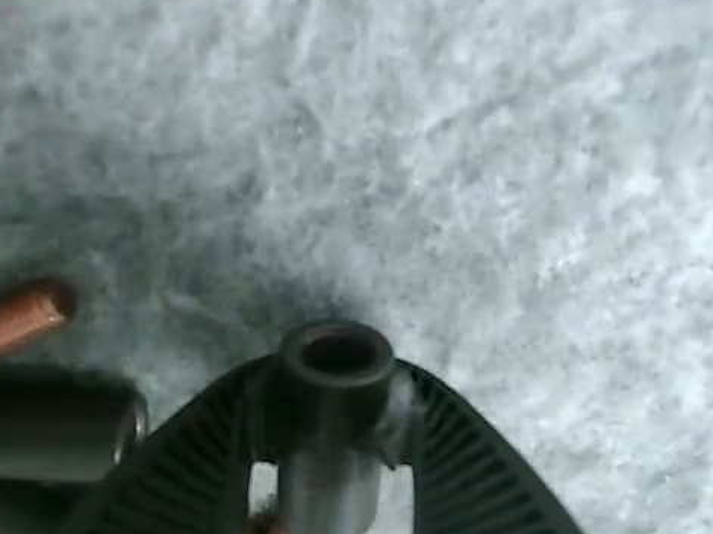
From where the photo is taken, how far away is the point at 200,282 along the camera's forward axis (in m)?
0.123

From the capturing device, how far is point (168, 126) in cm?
11.1

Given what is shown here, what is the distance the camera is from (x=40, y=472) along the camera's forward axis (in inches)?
4.98

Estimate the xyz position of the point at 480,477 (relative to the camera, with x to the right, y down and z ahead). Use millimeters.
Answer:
(17, 29, 96)

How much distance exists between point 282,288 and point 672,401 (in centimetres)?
7.8

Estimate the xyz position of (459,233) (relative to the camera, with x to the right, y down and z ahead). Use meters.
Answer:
(0.018, -0.006, 0.116)

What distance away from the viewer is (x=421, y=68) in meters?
0.105

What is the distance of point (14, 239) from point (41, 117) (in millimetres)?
24

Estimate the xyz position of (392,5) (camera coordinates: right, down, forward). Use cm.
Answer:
(0.5, -3.9, 10.1)

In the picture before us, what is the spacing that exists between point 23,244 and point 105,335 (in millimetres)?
22

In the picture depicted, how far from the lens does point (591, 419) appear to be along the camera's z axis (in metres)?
0.134

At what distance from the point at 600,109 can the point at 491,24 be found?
0.022 metres

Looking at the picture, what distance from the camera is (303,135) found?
0.361 ft

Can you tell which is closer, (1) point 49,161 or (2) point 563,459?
(1) point 49,161

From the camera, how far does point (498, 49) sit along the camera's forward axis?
103mm

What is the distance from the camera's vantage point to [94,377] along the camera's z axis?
0.134 m

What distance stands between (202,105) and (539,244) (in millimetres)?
61

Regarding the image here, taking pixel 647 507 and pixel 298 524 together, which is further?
pixel 647 507

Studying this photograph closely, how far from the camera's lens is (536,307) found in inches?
4.82

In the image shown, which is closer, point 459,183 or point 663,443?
point 459,183

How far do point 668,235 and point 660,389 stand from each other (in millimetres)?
33
